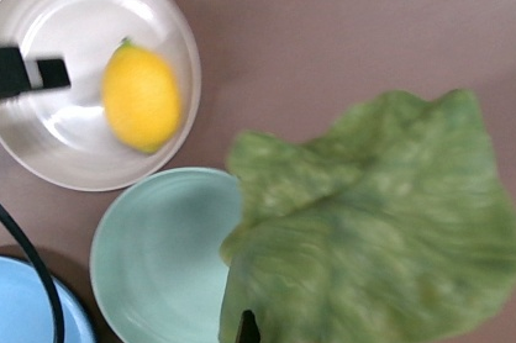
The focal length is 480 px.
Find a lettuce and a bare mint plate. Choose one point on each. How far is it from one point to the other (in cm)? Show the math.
Lettuce: at (382, 232), depth ~ 14.8 cm
Bare mint plate: at (153, 269), depth ~ 44.3 cm
Offset across the image ~ 17.9 cm
Depth offset = 44.3 - 14.8 = 29.5 cm
Straight-line distance = sqrt(offset across the image**2 + depth offset**2) = sqrt(17.9**2 + 29.5**2) = 34.5 cm
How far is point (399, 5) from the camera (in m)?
0.408
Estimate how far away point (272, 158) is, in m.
0.164
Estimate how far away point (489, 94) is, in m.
0.415
